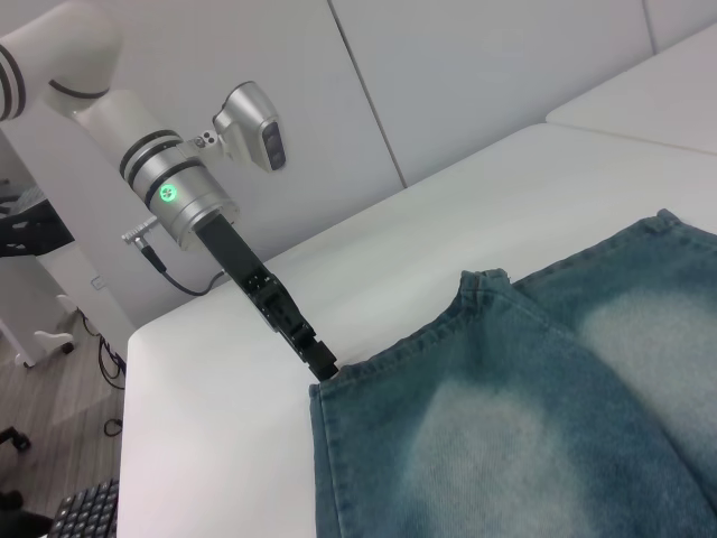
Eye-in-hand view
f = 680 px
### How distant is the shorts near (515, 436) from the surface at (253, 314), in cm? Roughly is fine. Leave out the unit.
40

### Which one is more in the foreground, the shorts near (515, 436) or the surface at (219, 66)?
shorts near (515, 436)

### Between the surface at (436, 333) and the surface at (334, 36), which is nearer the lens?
surface at (436, 333)

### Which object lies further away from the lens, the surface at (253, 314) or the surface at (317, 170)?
surface at (317, 170)

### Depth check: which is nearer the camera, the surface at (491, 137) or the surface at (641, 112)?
surface at (641, 112)

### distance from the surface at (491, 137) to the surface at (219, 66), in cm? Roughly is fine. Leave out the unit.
37

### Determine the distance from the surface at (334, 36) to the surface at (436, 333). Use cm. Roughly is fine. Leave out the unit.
43

